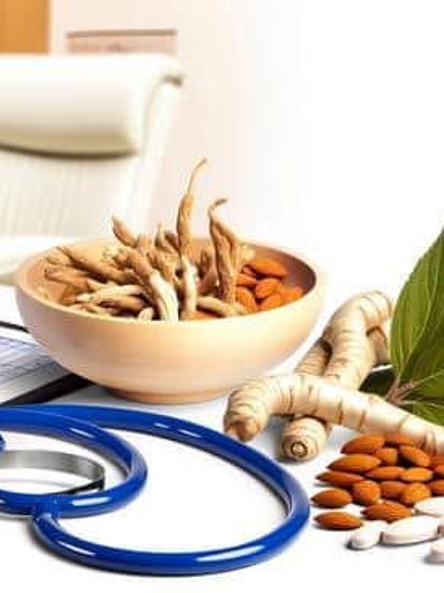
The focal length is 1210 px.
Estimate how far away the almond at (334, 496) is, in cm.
90.0
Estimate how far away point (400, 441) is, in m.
0.979
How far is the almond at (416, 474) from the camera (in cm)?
91.2
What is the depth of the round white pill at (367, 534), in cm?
83.7
